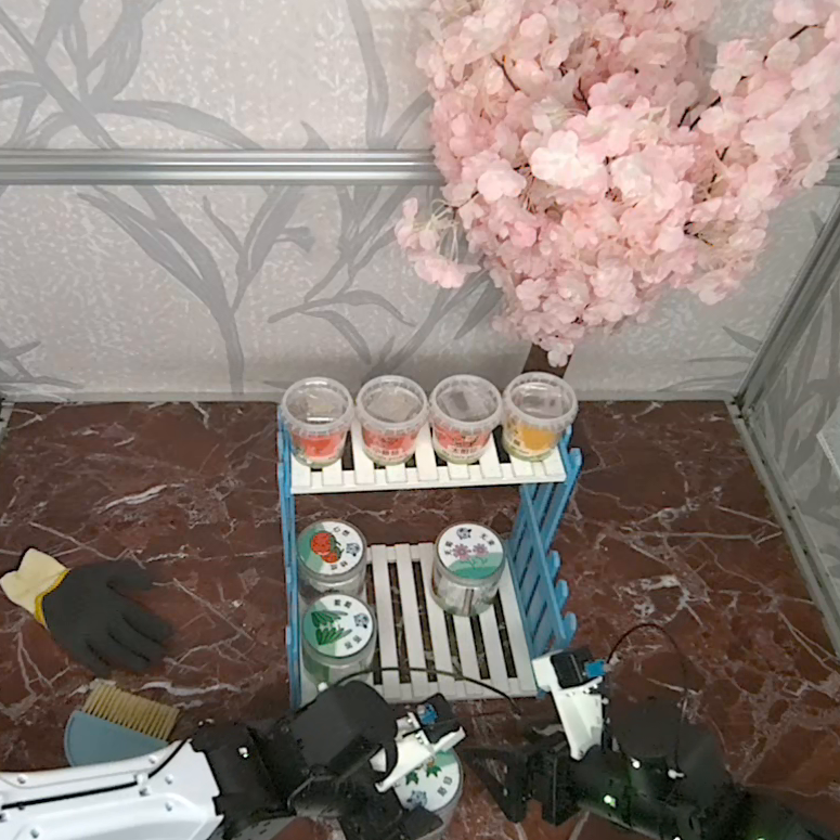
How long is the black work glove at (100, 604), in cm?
23.8
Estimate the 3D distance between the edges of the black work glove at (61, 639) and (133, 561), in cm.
13.2
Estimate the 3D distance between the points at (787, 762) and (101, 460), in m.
0.95
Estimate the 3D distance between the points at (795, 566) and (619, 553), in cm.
22.9
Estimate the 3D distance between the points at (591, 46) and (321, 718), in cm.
70.1
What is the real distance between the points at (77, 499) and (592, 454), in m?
0.74
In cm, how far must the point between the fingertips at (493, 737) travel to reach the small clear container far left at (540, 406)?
33.0
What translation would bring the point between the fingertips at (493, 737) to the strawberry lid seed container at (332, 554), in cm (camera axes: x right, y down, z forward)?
-16.1, -16.7, 13.8
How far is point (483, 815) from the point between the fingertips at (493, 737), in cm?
11.0
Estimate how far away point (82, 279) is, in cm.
111.1
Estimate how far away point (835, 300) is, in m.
1.08
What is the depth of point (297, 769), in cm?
61.1
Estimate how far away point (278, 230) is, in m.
1.06
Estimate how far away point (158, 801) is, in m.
0.53
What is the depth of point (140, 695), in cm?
92.6
